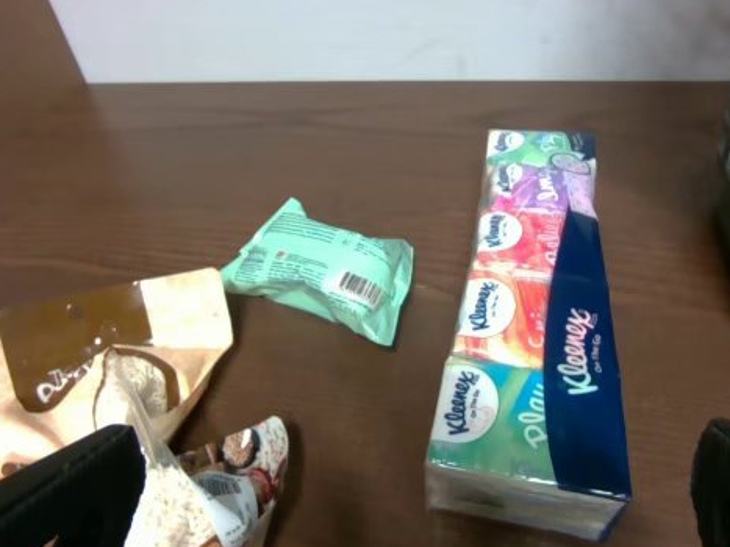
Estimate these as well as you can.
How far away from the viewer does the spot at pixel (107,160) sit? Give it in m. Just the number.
0.522
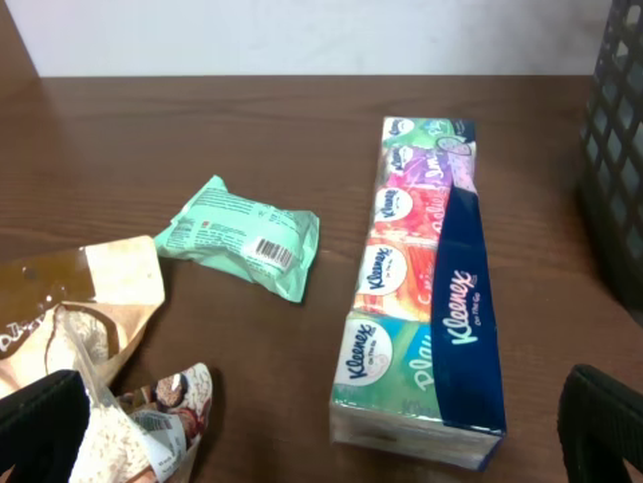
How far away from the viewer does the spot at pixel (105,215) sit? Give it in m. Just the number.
0.383
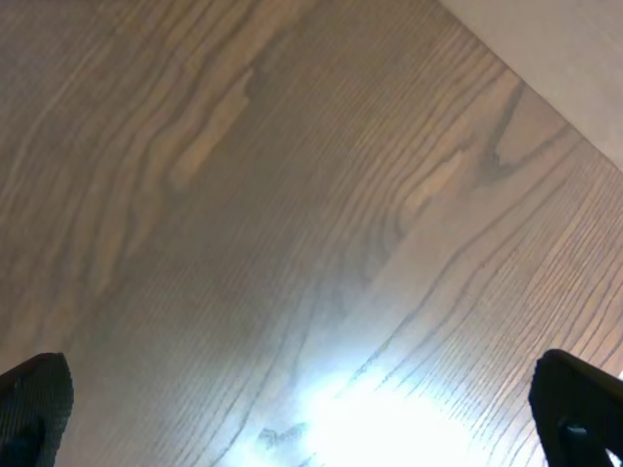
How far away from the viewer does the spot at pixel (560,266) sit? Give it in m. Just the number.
0.425
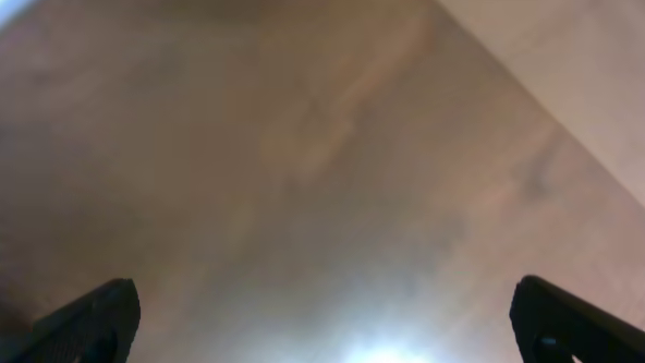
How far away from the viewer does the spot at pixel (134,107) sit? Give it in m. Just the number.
0.381
